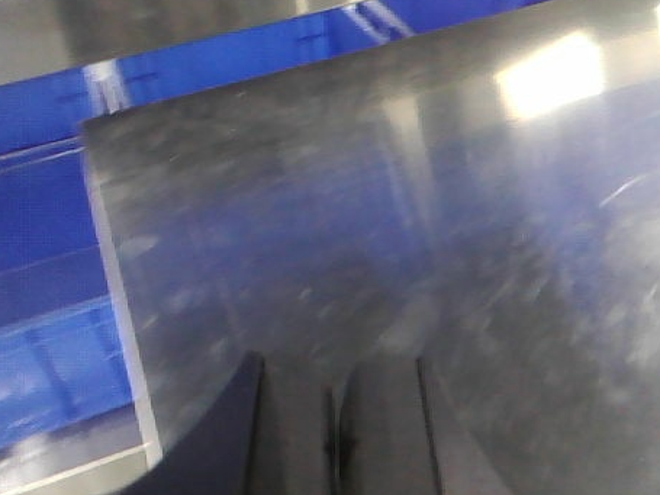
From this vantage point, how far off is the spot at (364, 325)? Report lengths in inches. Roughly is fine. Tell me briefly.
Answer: Relative to the camera, the spot at (364, 325) sits at a depth of 15 inches.
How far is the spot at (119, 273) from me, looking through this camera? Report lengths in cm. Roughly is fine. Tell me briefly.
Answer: The distance between the lens and the spot at (119, 273) is 41 centimetres.
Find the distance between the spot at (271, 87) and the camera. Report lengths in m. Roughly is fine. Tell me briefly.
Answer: In this image, the depth of the spot at (271, 87) is roughly 0.55 metres.
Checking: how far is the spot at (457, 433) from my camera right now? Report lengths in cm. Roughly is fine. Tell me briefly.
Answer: From the viewpoint of this photo, the spot at (457, 433) is 9 centimetres away.
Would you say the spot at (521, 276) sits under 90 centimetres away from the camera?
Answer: Yes.
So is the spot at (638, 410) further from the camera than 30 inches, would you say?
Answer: No.
